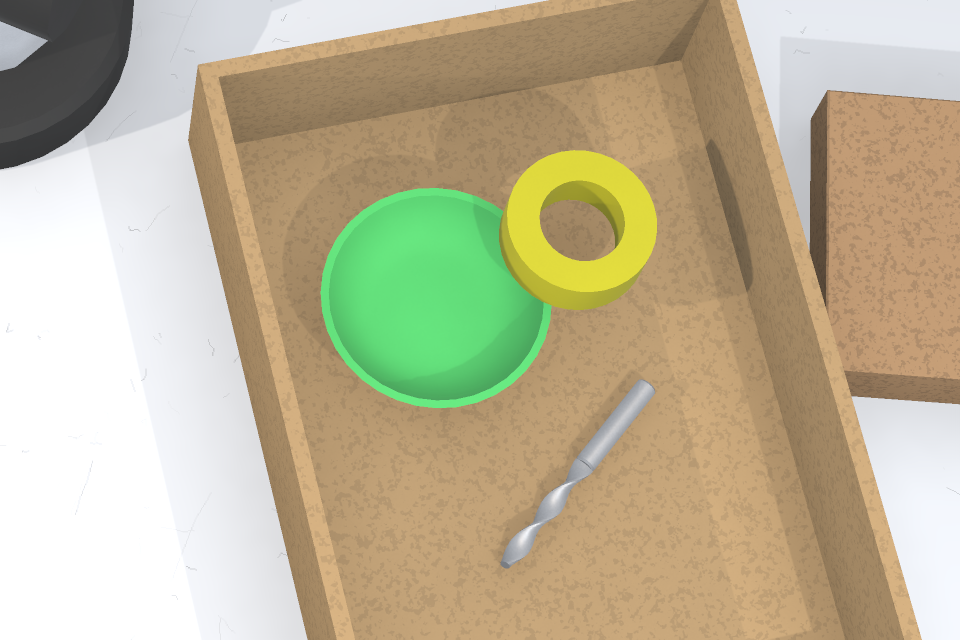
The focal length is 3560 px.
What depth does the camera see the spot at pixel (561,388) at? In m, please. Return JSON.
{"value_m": 1.33}

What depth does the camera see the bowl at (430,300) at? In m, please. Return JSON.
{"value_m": 1.33}

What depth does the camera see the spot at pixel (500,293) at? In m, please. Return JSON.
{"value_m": 1.33}

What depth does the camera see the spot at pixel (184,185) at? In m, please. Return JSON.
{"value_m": 1.34}

